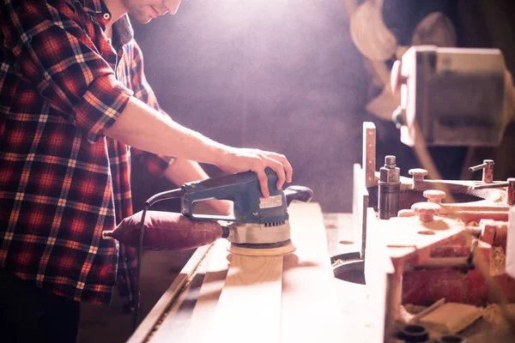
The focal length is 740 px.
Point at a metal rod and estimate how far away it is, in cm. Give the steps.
Location: (492, 185)
Endpoints: (473, 188), (509, 183)
Size in pixels = √((509 − 473)² + (188 − 183)²) = 36 px
Physical size ≈ 8.3 cm
Depth = focal length × physical size ÷ size in pixels = 740 × 8.3 ÷ 36 = 170.6 cm
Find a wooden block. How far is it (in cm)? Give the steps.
Location: (451, 317)
Endpoints: (421, 323), (481, 312)
Size in pixels = √((481 − 421)² + (323 − 312)²) = 61 px
Physical size ≈ 10.3 cm
Depth = focal length × physical size ÷ size in pixels = 740 × 10.3 ÷ 61 = 125.0 cm
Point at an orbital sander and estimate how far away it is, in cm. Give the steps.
Location: (203, 230)
Endpoints: (106, 238), (310, 199)
Size in pixels = √((310 − 106)² + (238 − 199)²) = 208 px
Physical size ≈ 46.9 cm
Depth = focal length × physical size ÷ size in pixels = 740 × 46.9 ÷ 208 = 166.9 cm
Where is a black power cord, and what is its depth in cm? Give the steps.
Location: (141, 244)
Endpoints: (132, 332), (161, 193)
Size in pixels = √((161 − 132)² + (332 − 193)²) = 142 px
Physical size ≈ 31.8 cm
Depth = focal length × physical size ÷ size in pixels = 740 × 31.8 ÷ 142 = 165.7 cm
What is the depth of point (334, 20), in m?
2.291
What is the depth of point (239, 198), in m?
1.682
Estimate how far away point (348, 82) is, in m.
2.312
